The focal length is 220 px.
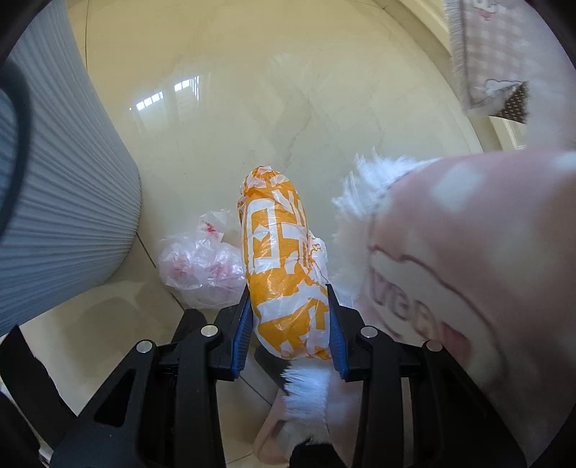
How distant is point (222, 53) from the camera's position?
20.6 centimetres

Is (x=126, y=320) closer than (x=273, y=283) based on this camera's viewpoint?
No

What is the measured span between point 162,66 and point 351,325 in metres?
0.307

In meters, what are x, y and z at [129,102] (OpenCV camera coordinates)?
(-0.169, -0.140, 0.160)

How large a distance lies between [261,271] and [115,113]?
0.745 feet

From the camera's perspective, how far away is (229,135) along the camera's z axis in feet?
0.652

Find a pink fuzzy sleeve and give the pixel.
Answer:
[468,288]

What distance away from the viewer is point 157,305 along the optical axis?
158 mm

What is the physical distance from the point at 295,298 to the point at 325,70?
31.6 cm

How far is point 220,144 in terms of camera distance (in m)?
0.194

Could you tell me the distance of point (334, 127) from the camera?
0.246 metres

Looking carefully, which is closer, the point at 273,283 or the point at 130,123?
the point at 273,283

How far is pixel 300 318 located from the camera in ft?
0.303

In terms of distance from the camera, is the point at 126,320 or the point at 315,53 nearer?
the point at 126,320

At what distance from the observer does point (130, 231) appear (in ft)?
0.479

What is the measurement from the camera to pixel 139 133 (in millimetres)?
164

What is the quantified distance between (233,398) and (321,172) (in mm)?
252

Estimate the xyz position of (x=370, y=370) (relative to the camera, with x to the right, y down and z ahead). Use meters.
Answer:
(0.027, 0.044, 0.058)
